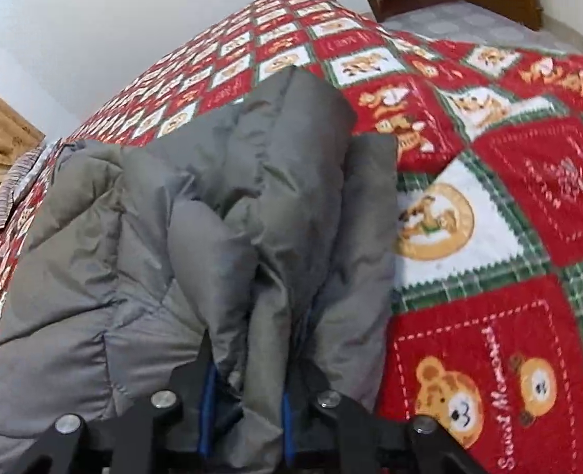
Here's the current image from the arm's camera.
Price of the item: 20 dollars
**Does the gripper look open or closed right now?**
The gripper looks partly open, with grey fabric bunched up between its two fingers.

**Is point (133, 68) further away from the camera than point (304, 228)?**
Yes

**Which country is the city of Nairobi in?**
Kenya

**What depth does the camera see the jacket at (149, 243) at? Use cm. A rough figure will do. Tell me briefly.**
Looks like 13 cm.

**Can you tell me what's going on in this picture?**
A dark gripper is at a puffy grey quilted garment lying on a bed-like surface with a festive red teddy bear cover.

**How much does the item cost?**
The item costs 20 dollars.

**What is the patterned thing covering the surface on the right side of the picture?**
It is a red, white and green quilted cover decorated with teddy bears.

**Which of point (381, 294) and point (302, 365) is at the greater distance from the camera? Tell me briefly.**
Point (381, 294) lies farther out.

